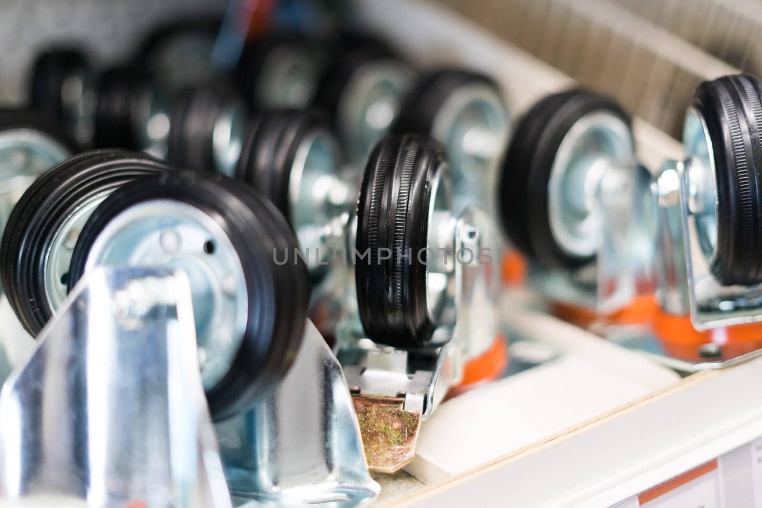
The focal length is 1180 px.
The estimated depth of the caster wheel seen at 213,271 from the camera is 0.494 m.
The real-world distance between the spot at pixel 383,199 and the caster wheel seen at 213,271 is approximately 0.099 m.
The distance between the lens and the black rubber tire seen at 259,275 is 0.469 m.
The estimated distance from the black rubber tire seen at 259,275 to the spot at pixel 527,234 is 0.289 m.
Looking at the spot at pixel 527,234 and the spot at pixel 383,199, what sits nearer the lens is the spot at pixel 383,199.
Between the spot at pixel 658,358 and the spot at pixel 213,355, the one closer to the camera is the spot at pixel 213,355.
